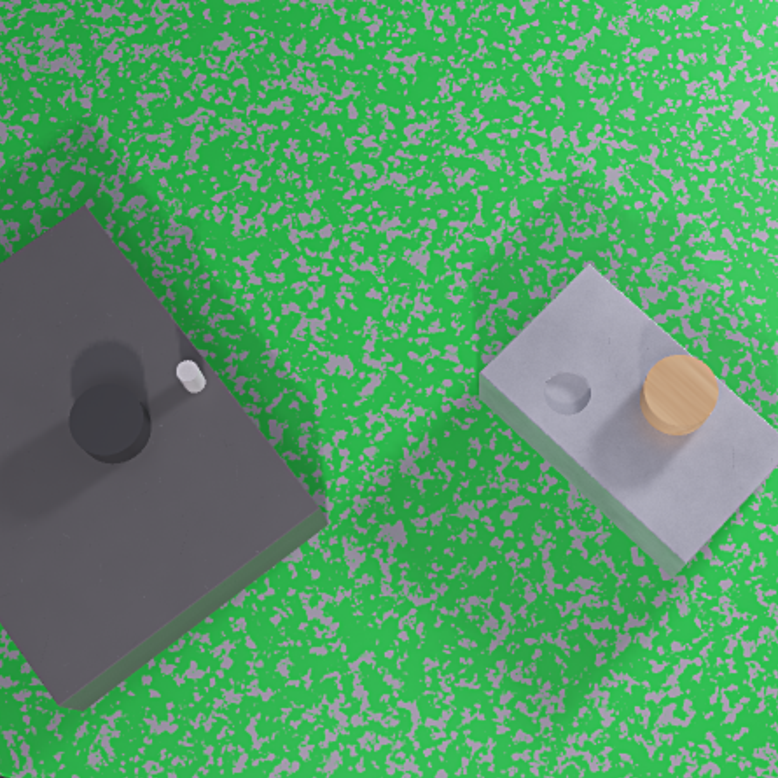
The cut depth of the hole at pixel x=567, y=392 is 0.5 cm.
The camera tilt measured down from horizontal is 74°.
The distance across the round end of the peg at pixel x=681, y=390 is 3.6 cm.
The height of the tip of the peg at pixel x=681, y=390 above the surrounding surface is 1.8 cm.
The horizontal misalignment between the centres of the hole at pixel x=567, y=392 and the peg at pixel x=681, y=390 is 5.4 cm.
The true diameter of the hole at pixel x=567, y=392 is 2.4 cm.
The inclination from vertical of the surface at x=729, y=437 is 90°.
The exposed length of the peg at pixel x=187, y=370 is 2.0 cm.
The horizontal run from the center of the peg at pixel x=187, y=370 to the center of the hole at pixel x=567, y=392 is 18.6 cm.
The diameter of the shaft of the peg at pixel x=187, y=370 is 1.1 cm.
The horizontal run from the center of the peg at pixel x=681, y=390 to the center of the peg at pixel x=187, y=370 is 24.0 cm.
